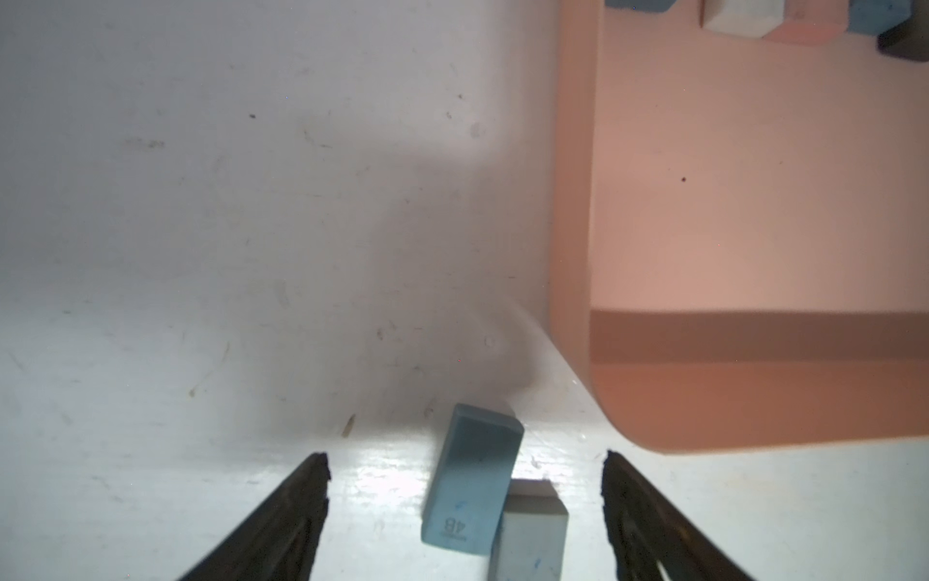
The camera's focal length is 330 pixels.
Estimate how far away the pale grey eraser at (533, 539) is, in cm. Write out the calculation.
Real size ≈ 2.6 cm
Edges: (496, 535), (564, 543)
Size in the image = √((564 - 496)² + (543 - 535)²) = 68 px
Distance from the camera = focal length × real size / size in the image = 330 × 2.6 / 68 = 12.6 cm
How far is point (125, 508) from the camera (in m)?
0.107
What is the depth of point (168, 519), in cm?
10.9
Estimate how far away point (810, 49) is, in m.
0.123
